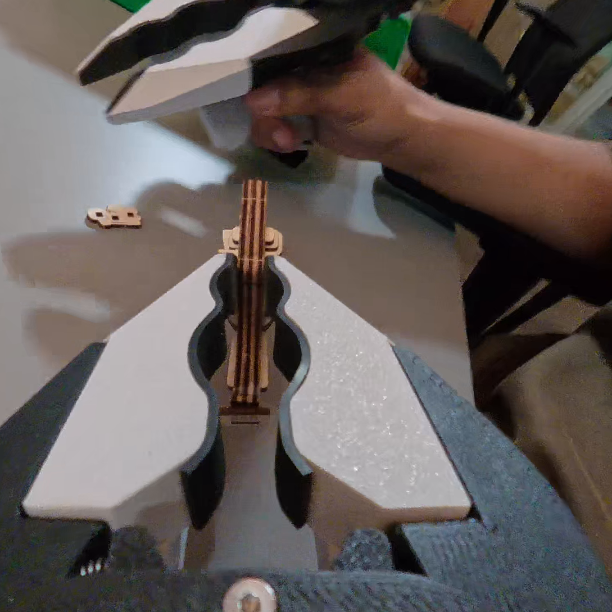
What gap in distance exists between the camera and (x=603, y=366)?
277 millimetres

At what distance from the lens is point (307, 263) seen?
0.938 ft

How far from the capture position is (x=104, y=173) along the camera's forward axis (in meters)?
0.243

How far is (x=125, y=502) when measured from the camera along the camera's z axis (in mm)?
62

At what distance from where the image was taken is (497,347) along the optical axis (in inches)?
14.49

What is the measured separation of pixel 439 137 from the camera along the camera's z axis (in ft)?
0.994

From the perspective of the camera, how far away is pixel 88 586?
1.95 inches

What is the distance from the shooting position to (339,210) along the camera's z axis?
1.117 feet

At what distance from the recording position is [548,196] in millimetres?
344
